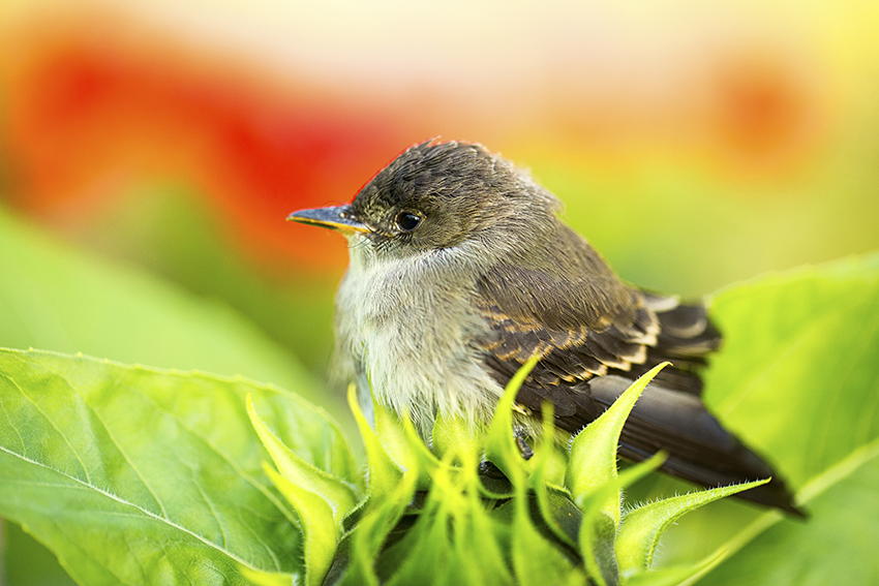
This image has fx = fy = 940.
Prompt: Does point (62, 401) lie beyond 10 cm of the camera?
Response: Yes.

Prompt: Is the gap between the camera and point (172, 313) smaller than 20 cm?
Response: No.

Prompt: How far from the bird located at (515, 305) is point (862, 317)? Round it.
Response: 9 cm.

